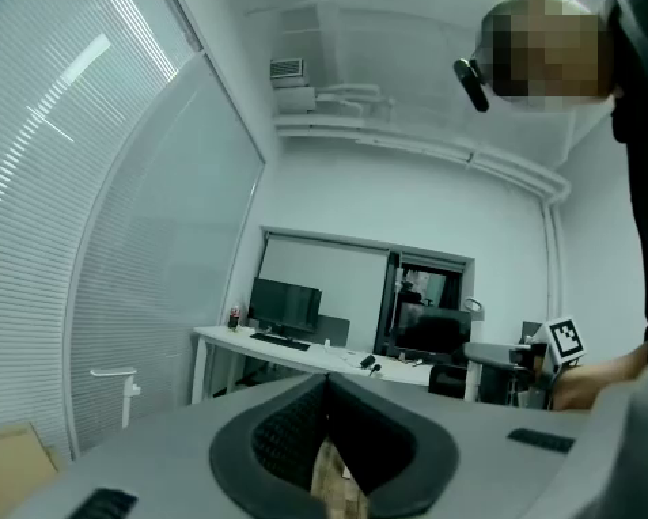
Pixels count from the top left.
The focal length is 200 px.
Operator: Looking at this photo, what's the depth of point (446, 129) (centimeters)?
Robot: approx. 188.0 cm
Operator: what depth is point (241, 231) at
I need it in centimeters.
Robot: approx. 174.8 cm
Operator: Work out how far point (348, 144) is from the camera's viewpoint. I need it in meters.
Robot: approx. 2.219 m
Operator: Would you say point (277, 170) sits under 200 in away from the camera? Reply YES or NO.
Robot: YES
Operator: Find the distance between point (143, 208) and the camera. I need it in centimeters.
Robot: approx. 82.2 cm
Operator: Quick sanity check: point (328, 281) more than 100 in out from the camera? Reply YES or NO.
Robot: NO
